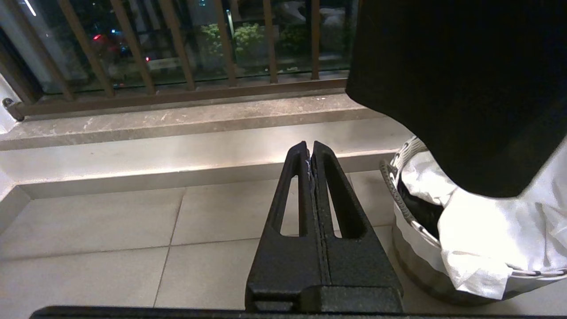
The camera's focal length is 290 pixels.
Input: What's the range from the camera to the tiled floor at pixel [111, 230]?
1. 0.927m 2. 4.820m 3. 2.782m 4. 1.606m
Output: 1.
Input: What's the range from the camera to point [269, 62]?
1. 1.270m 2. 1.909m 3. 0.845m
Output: 3.
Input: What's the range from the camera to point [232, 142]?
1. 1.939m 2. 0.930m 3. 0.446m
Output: 2.
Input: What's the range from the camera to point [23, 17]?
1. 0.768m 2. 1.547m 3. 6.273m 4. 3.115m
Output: 1.
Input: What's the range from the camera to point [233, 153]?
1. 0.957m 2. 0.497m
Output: 1.
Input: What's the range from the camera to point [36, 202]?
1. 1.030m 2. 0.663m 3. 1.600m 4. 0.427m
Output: 1.
